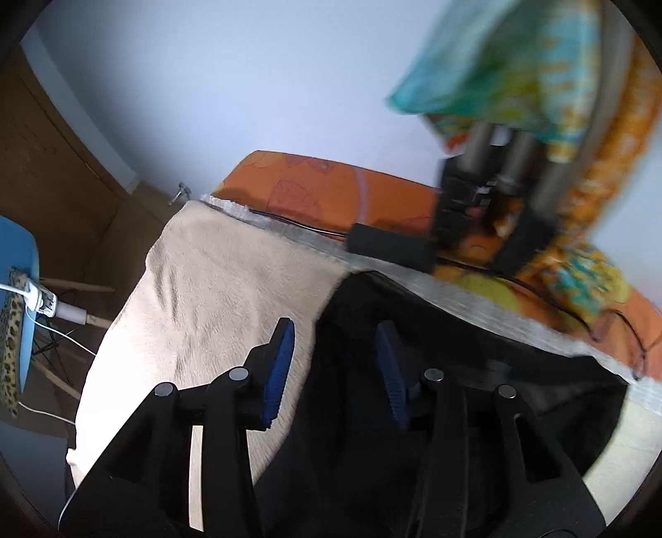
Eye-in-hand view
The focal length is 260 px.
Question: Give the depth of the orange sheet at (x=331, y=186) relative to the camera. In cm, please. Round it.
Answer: 22 centimetres.

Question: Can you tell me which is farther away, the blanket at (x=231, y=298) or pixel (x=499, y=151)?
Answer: The blanket at (x=231, y=298).

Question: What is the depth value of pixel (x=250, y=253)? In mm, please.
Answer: 193 millimetres.

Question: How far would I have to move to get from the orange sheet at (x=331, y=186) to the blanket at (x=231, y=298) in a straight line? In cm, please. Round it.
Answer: 13 centimetres.

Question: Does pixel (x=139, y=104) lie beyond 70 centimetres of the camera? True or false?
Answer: False.

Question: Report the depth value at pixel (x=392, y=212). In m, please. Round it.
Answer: 0.19 metres.

